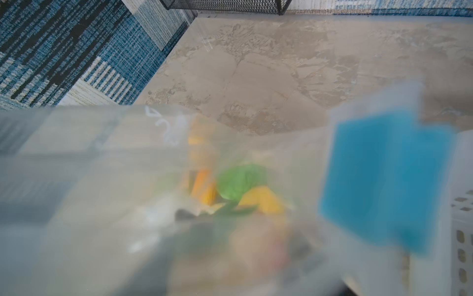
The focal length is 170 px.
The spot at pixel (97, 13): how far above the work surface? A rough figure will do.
Its height is 146 millimetres.
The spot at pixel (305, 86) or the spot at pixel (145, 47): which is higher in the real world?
The spot at pixel (145, 47) is higher.
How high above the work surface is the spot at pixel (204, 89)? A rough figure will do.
It's 0 millimetres up.
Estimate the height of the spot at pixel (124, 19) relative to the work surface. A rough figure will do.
Its height is 103 millimetres.
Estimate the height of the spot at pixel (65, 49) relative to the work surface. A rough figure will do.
Its height is 147 millimetres.
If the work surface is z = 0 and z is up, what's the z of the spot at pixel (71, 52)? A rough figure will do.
It's 136 millimetres up.
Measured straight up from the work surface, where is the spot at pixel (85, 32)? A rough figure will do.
Its height is 140 millimetres.
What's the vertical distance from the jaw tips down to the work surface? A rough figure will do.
The tips are 150 millimetres up.
